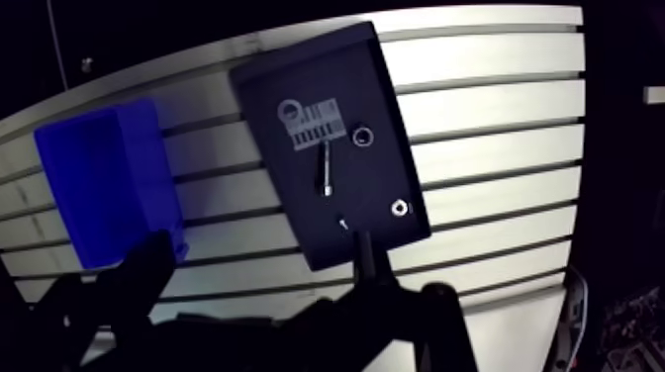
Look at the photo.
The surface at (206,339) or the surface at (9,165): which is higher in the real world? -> the surface at (206,339)
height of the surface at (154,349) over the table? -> roughly 0.281 metres
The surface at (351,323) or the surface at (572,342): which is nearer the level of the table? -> the surface at (572,342)
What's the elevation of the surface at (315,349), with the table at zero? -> roughly 0.277 metres
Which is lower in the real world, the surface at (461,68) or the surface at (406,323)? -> the surface at (461,68)
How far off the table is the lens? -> roughly 0.342 metres
